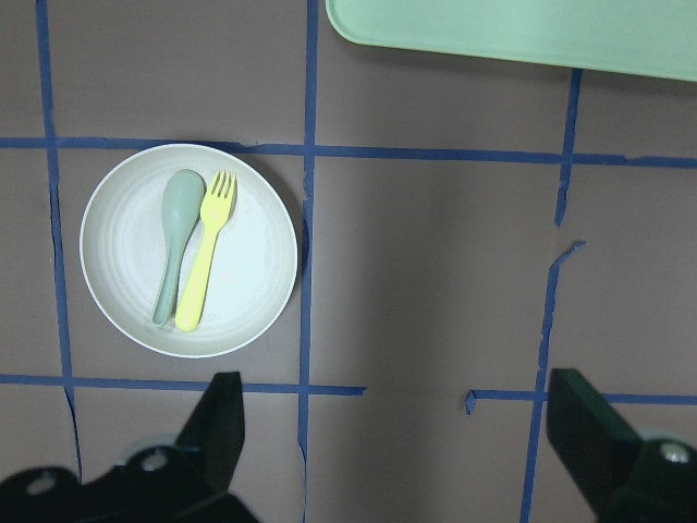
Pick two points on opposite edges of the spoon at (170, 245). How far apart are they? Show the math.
Physical size ~ 14.8 cm
Endpoints: (152, 319), (189, 169)
Apparent size = sqrt((189 - 152)**2 + (319 - 169)**2) = 154 px
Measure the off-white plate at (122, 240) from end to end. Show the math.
Physical size ~ 19.6 cm
Endpoints: (80, 251), (296, 251)
Apparent size = 296 - 80 = 216 px
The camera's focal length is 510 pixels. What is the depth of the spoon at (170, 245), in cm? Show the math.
Depth = focal length * physical size / apparent size = 510 * 14.8 / 154 = 49.0 cm
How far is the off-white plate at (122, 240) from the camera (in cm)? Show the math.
Depth = focal length * physical size / apparent size = 510 * 19.6 / 216 = 46.3 cm
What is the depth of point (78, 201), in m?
0.481
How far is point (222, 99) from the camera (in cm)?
46.2
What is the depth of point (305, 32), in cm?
44.9
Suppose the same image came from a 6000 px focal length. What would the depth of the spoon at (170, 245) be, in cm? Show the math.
Depth = focal length * physical size / apparent size = 6000 * 14.8 / 154 = 576.6 cm
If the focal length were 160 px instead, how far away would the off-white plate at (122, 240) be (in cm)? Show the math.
Depth = focal length * physical size / apparent size = 160 * 19.6 / 216 = 14.5 cm
